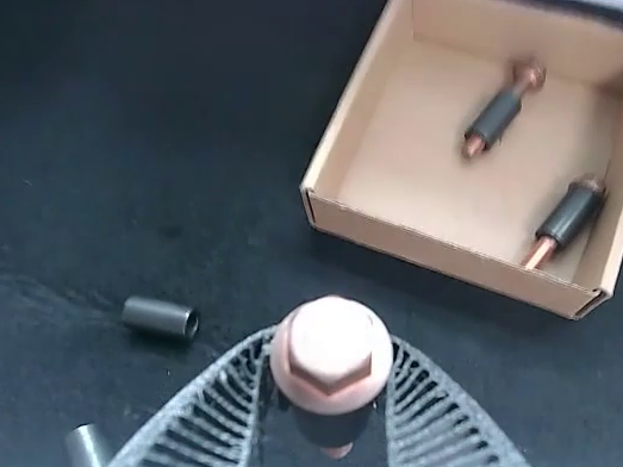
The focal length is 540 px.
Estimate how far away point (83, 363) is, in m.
0.277
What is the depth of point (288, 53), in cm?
35.1
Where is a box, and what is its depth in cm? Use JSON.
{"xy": [443, 246], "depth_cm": 25.6}
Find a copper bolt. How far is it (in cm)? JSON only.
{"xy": [328, 359], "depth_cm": 10.6}
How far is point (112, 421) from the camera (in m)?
0.267
